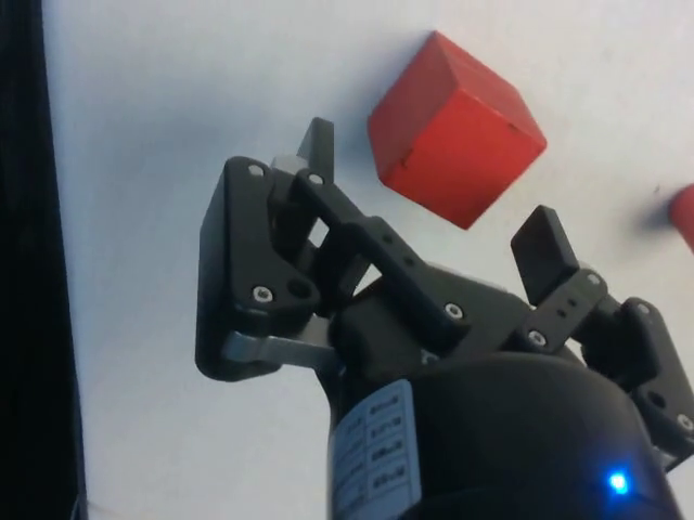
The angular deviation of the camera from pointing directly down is 40 degrees.
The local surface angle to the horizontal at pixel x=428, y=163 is 3 degrees.
